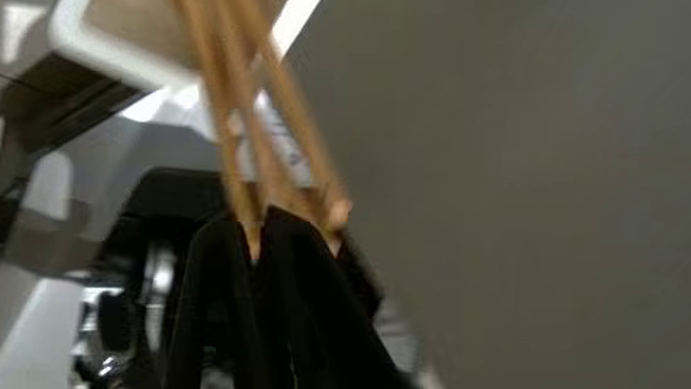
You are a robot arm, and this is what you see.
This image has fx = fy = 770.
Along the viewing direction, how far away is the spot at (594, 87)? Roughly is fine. Somewhere near 0.26 metres.
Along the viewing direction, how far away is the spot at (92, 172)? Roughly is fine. Somewhere near 0.66 metres.
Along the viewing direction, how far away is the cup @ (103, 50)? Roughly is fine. Somewhere near 0.26 metres.
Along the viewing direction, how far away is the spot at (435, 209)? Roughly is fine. Somewhere near 0.30 metres.
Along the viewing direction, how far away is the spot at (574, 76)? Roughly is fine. Somewhere near 0.27 metres.
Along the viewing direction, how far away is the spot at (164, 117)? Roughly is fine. Somewhere near 0.65 metres.
